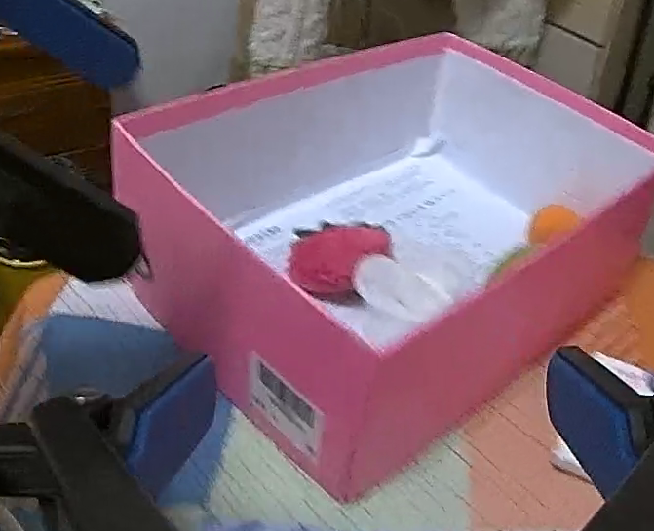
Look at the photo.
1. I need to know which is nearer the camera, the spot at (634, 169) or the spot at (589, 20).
The spot at (634, 169)
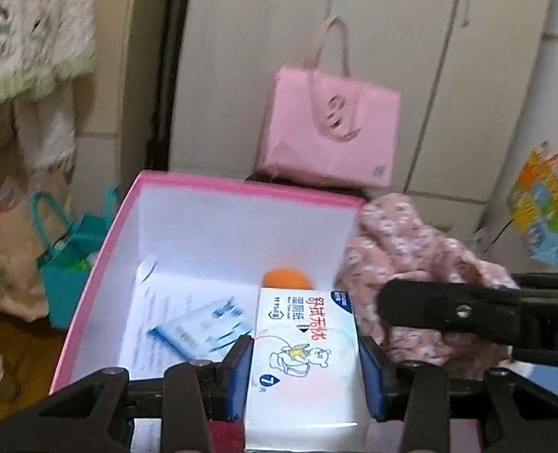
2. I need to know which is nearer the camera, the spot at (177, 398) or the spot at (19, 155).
The spot at (177, 398)
